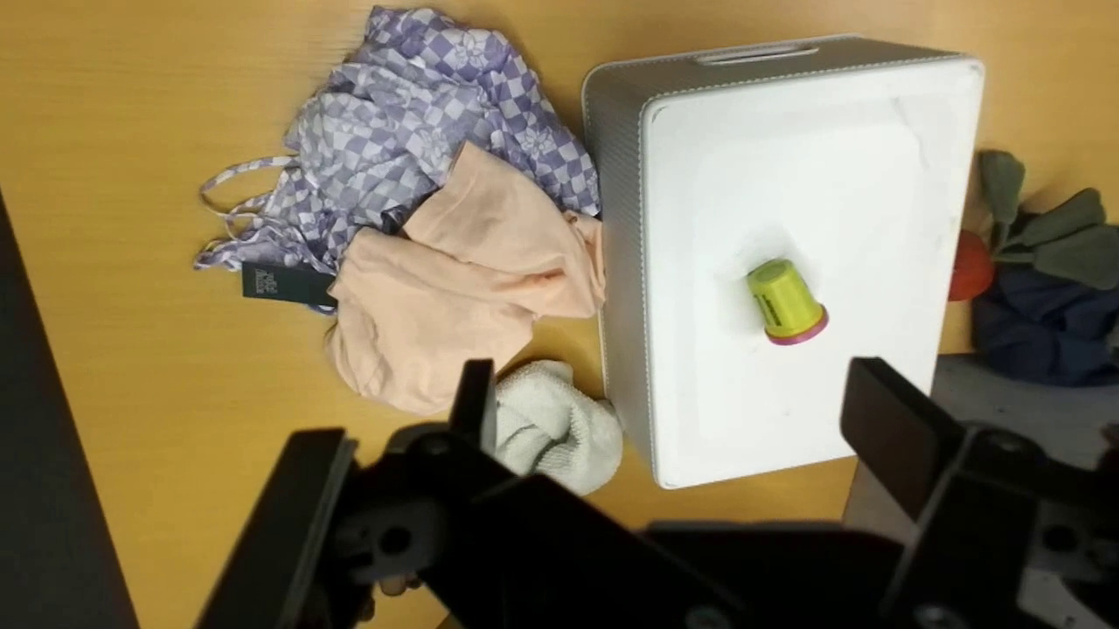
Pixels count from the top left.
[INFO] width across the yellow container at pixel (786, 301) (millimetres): 40
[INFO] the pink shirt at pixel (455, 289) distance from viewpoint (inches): 21.8
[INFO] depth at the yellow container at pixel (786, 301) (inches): 19.1
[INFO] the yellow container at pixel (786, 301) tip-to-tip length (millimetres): 68
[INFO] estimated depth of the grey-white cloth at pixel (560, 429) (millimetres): 680
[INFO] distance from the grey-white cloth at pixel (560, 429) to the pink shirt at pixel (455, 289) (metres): 0.212
